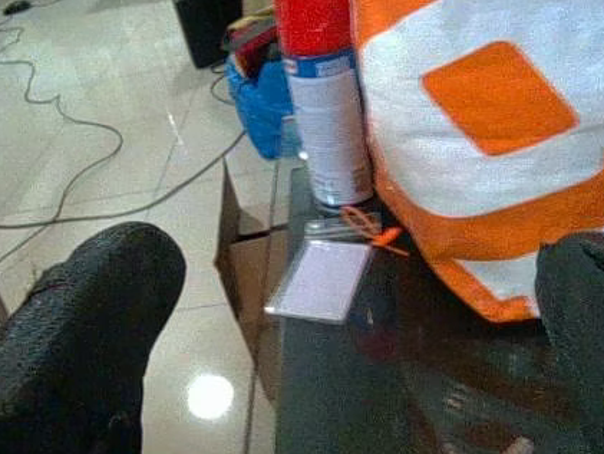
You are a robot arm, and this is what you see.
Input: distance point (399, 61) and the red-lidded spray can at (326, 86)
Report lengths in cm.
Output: ~12.4 centimeters
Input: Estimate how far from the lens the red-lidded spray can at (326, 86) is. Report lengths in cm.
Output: ~42.0 centimeters
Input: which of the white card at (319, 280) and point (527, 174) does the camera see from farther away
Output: The white card at (319, 280)
